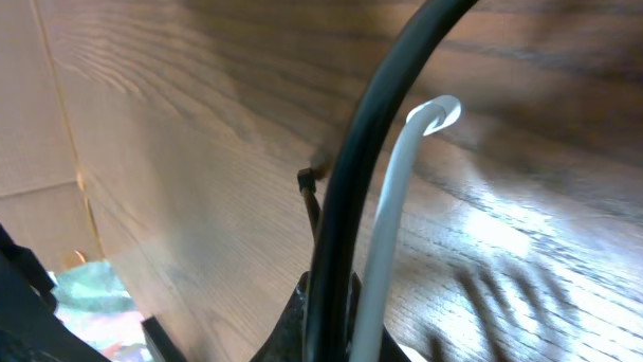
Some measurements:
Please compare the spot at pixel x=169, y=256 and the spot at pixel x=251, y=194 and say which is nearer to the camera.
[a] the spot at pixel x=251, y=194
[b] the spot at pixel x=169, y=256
a
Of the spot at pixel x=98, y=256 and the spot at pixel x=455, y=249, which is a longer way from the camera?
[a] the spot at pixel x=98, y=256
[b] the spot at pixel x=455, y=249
a
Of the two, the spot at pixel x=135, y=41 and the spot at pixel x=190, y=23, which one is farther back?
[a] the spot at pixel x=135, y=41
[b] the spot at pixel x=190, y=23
a
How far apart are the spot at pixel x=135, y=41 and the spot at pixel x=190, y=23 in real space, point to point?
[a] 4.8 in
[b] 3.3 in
a
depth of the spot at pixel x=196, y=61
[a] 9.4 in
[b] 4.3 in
a
